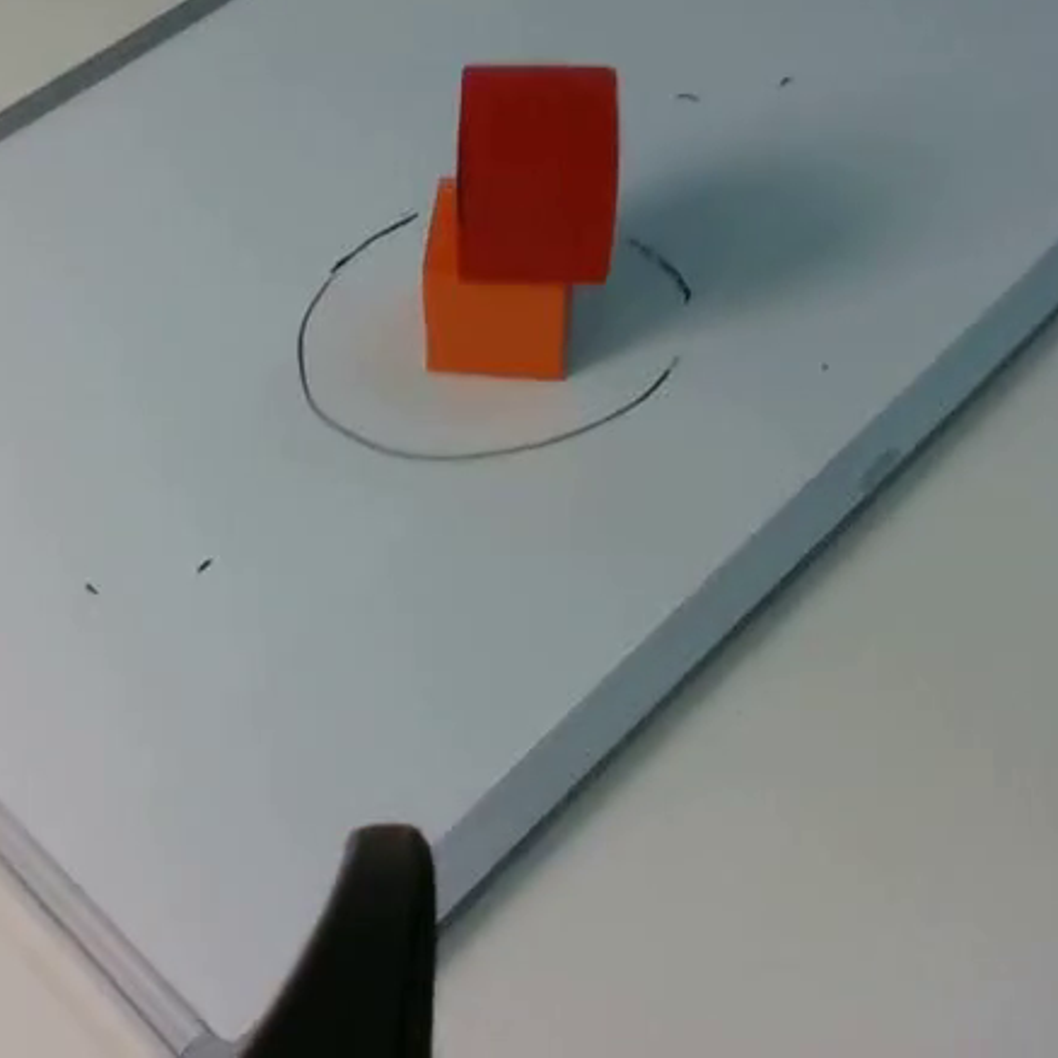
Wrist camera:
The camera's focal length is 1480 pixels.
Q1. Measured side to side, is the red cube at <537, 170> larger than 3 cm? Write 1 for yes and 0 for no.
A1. 1

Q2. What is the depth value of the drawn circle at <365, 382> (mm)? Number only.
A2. 532

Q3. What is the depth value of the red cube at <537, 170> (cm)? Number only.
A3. 45.8

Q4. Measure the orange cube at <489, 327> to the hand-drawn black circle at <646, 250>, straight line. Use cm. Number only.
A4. 9.2

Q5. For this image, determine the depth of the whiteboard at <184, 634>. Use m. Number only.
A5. 0.474

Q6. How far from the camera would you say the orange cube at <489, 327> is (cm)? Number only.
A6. 51.0

